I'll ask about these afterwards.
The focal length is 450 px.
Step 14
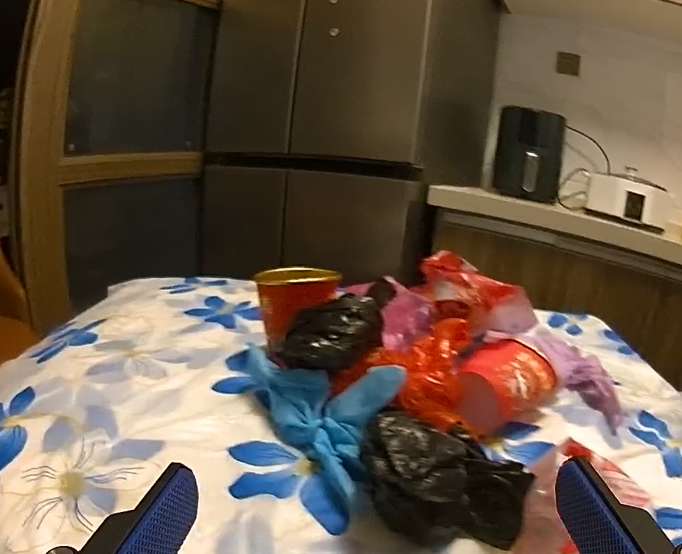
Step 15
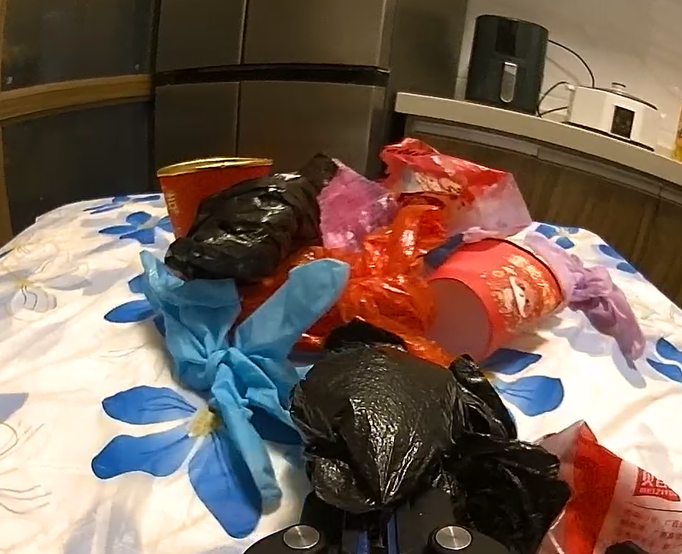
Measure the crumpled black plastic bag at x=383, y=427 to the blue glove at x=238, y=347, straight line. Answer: 0.115 meters
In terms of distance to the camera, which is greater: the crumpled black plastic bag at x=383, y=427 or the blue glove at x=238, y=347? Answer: The blue glove
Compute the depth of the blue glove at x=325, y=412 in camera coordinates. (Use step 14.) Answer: 0.285 meters
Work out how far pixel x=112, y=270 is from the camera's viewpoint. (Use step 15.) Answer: 0.308 meters
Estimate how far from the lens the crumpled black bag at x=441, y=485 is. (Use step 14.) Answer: 0.179 meters
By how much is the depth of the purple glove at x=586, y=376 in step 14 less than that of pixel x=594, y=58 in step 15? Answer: 0.773 meters
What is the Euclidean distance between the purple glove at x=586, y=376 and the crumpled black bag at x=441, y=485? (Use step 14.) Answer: 0.269 meters
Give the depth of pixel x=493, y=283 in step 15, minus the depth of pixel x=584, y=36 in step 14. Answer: -1.033 meters
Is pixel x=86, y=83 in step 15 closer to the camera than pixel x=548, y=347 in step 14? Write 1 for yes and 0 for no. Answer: 0
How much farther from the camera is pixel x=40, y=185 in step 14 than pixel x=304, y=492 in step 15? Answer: 0.771 meters
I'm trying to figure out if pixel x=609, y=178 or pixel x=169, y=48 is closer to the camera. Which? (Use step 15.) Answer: Pixel x=609, y=178
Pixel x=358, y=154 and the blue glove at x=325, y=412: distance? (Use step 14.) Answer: 0.863 meters
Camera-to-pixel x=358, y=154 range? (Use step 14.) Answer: 1.053 meters
